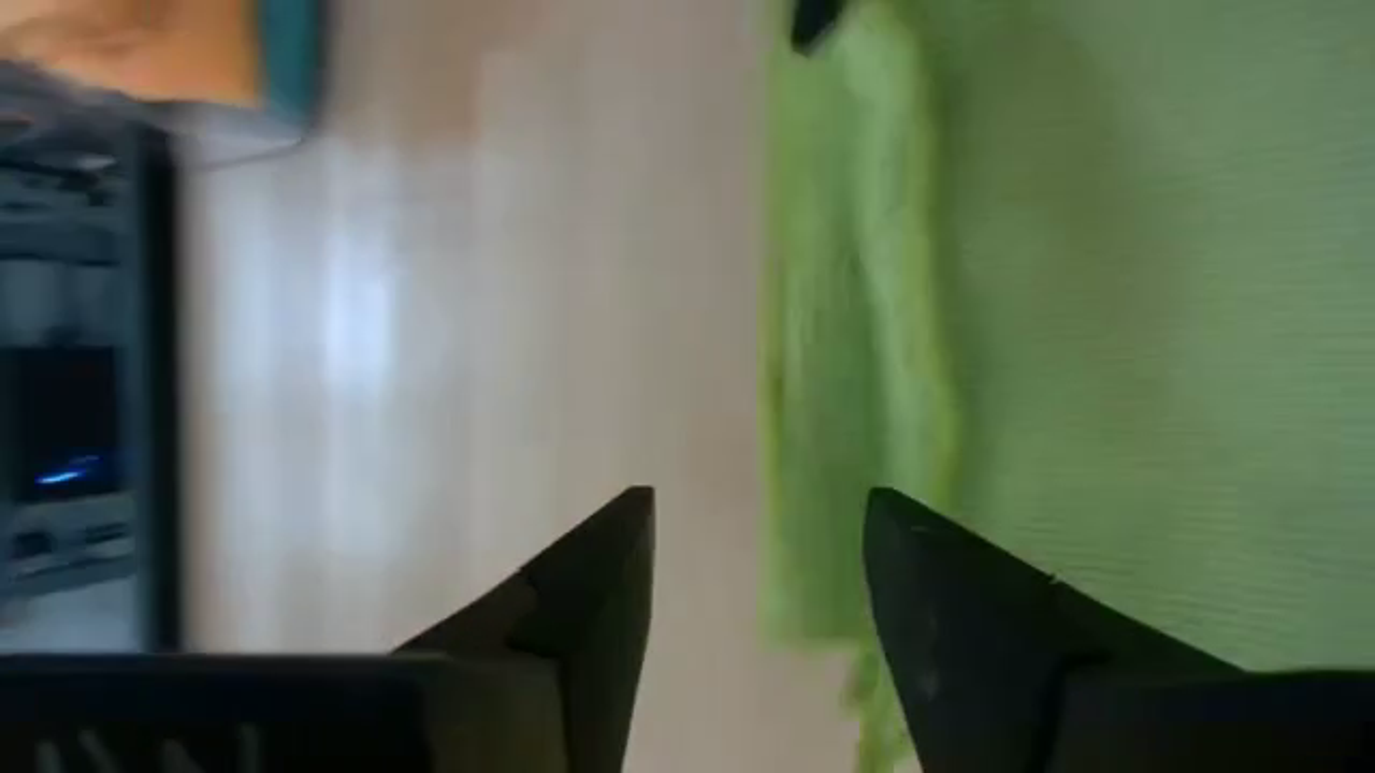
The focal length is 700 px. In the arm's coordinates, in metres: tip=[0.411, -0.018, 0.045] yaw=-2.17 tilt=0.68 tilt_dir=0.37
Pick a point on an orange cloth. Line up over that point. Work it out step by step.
Orange cloth: pixel (160, 50)
Spot straight below the gripper: (865, 484)
Gap right in the image: about -0.230 m
Gap up in the image: about 0.141 m
Image right, in the arm's axes = (cos(yaw), sin(yaw)) = (cos(-2.17), sin(-2.17)) = (-0.564, -0.826)
Image up, in the arm's axes = (-sin(yaw), cos(yaw)) = (0.826, -0.564)
Move = gap right * image right + gap up * image up = -0.230 * (-0.564, -0.826) + 0.141 * (0.826, -0.564) = (0.246, 0.110) m
Goal = tip + move = (0.411, -0.018) + (0.246, 0.110) = (0.657, 0.092) m
Length of the move = sqrt(0.246^2 + 0.110^2) = 0.269 m
Lined up before moving (within 0.02 m)? 0.269 >= 0.02, so no
